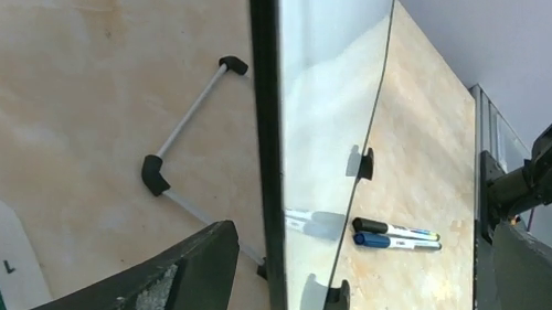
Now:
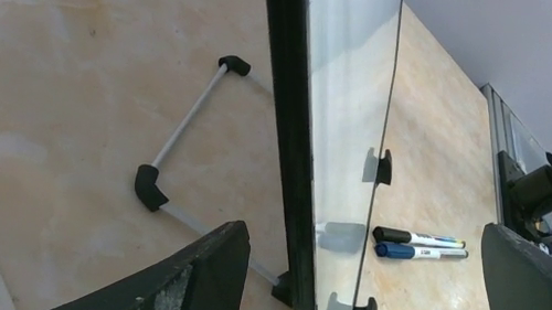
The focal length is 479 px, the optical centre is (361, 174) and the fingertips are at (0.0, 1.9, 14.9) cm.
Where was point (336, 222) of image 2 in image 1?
[322, 211]
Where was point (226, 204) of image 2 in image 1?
[221, 192]
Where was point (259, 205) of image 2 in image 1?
[250, 194]
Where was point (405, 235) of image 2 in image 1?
[382, 226]
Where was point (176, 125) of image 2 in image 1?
[179, 119]
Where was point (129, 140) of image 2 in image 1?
[138, 133]
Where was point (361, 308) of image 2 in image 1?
[335, 289]
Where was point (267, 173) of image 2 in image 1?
[257, 165]
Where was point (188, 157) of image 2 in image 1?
[188, 148]
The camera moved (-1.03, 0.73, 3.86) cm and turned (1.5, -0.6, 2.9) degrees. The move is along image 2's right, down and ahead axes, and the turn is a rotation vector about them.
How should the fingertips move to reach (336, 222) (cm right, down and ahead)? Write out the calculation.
Same point in image 1: (322, 211)
Lens distortion: small
Without the rotation = (322, 211) rotated by (-1.5, 0.6, -2.9) degrees = (329, 225)
Disparity in x = 329 - 336 = -7 px, too small to triangulate
Depth by eye ~ 13.9 cm
Right of the camera = (x - centre x) * depth / focal length = (336 - 361) * 13.9 / 479 = -0.7 cm
Down from the camera = (y - centre y) * depth / focal length = (222 - 174) * 13.9 / 479 = 1.4 cm
Offset = (right, down, depth) - fingertips = (-0.7, 1.4, 13.9) - (0.0, 1.9, 14.9) = (-0.7, -0.5, -1.0) cm
Between the fingers? maybe
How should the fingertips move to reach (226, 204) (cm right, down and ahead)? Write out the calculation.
Same point in image 1: (221, 192)
Lens distortion: small
Without the rotation = (221, 192) rotated by (-1.5, 0.6, -2.9) degrees = (228, 211)
Disparity in y = 211 - 204 = 7 px, too small to triangulate
Depth by eye ~ 29.3 cm
Right of the camera = (x - centre x) * depth / focal length = (226 - 361) * 29.3 / 479 = -8.3 cm
Down from the camera = (y - centre y) * depth / focal length = (204 - 174) * 29.3 / 479 = 1.8 cm
Offset = (right, down, depth) - fingertips = (-8.3, 1.8, 29.3) - (0.0, 1.9, 14.9) = (-8.3, -0.1, 14.4) cm
Between the fingers? no
